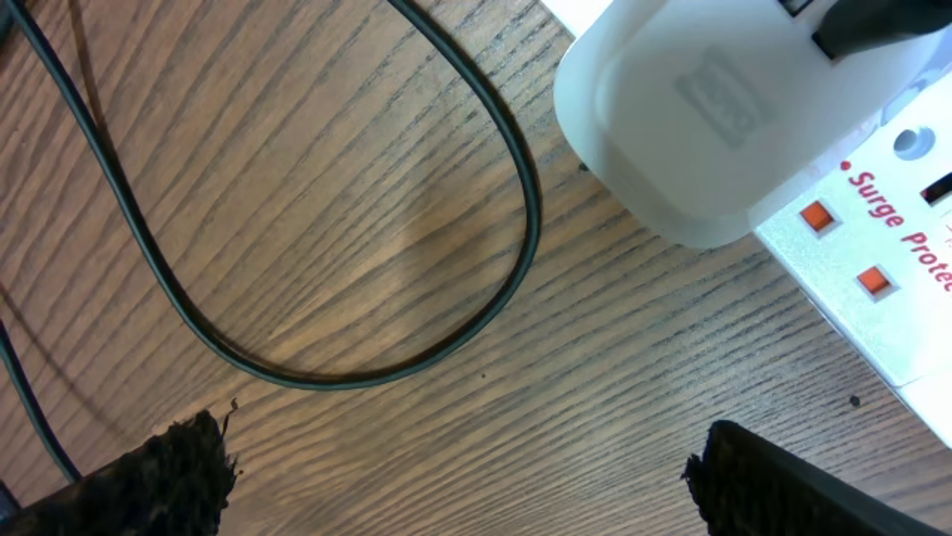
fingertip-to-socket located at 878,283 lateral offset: 10.0 cm right
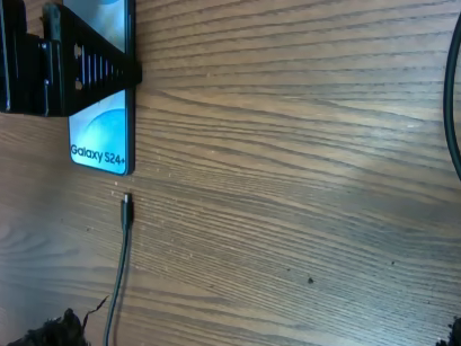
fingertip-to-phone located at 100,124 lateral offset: 14.9 cm left
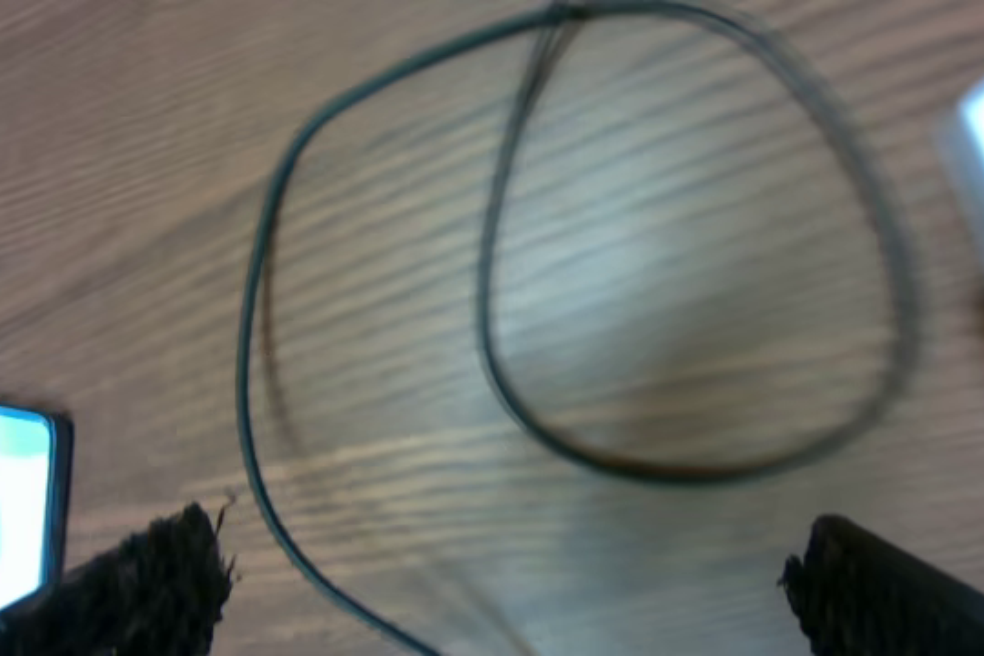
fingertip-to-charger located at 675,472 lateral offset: 5.7 cm right
